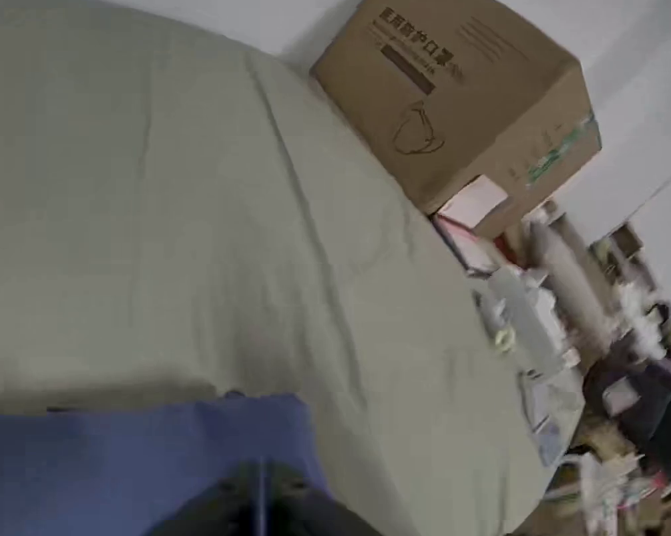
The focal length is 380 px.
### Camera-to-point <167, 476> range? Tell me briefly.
Looks like 18.1 cm.

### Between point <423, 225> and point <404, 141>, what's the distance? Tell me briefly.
About 22.7 cm apart.

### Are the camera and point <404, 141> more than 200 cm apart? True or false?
False.

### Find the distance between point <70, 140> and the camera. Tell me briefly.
Depth: 30.7 cm.

